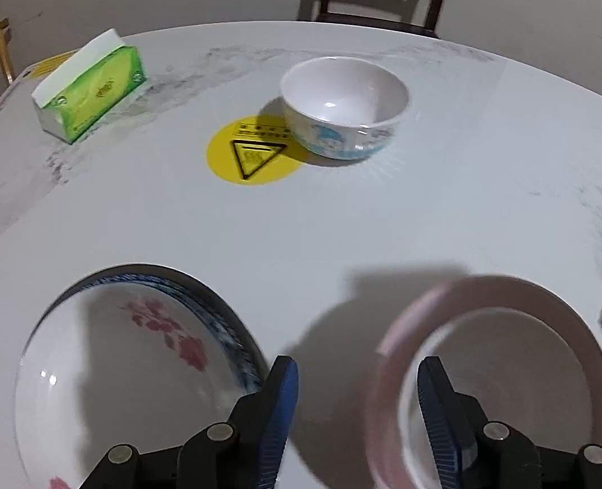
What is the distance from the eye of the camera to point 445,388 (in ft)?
0.287

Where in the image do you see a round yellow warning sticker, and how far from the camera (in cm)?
(250, 155), 31.8 cm

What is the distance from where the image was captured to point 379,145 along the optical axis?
0.284 m

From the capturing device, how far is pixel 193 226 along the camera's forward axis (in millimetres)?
276

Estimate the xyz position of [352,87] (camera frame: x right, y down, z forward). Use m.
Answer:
(0.046, -0.160, 0.323)

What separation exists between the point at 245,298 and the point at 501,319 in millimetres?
167

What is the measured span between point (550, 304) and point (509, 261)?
0.390ft

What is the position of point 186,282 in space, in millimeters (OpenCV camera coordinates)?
(-75, 23, 215)

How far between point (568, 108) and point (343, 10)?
789mm

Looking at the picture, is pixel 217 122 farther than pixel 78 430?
Yes

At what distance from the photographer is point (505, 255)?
26.2cm

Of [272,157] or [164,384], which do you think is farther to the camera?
[272,157]

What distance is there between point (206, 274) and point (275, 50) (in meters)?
0.342

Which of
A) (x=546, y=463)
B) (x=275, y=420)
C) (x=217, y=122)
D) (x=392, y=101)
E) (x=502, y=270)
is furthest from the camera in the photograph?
(x=217, y=122)

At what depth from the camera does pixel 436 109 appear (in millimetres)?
367

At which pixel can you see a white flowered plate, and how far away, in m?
(123, 378), 0.198 m

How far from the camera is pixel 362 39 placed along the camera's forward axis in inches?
18.08

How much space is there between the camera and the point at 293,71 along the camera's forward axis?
29.0 cm

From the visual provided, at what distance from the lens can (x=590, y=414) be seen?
0.121 m

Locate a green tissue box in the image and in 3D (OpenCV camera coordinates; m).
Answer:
(88, 84), at (-0.257, -0.190, 0.322)

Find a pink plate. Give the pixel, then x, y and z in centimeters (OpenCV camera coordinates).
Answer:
(502, 390), at (10.6, 7.8, 15.1)
